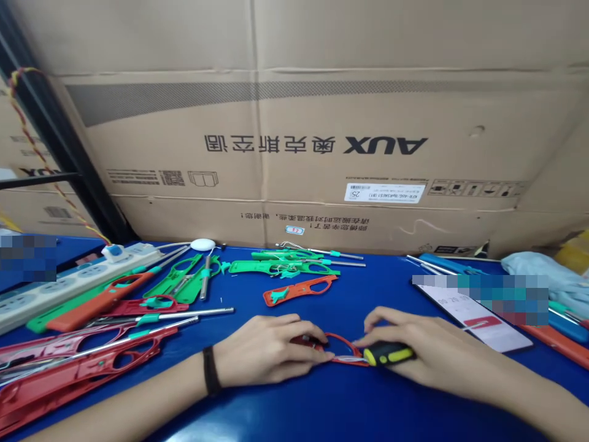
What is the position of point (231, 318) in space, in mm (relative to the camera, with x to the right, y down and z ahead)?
(-100, 204, 309)

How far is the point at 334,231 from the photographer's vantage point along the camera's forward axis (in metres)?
0.461

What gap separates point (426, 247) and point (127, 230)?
761 mm

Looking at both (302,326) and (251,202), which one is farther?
(251,202)

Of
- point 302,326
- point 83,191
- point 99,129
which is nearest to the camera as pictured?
point 302,326

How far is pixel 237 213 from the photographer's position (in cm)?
45.0

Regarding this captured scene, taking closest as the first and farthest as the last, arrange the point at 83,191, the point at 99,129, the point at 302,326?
the point at 302,326
the point at 99,129
the point at 83,191

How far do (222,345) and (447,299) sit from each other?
0.372 meters

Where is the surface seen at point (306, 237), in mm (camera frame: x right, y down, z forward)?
(30, 52, 476)

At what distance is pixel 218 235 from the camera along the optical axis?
0.502 m

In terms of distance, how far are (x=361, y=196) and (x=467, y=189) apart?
19.3 centimetres

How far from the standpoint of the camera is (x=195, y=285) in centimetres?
36.5

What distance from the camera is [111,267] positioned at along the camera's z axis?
38.0 cm

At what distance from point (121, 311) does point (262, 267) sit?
0.237m

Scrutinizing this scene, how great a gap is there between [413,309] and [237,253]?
382 millimetres

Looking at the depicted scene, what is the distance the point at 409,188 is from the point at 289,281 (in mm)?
330

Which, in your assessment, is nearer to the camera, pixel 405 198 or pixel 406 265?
pixel 405 198

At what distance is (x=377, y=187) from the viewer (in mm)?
382

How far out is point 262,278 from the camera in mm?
392

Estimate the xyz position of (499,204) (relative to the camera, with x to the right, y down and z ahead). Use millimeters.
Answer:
(415, -45, 405)

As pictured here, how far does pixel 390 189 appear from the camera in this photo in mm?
384

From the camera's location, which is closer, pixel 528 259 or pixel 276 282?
pixel 276 282

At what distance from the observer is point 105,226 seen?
18.65 inches
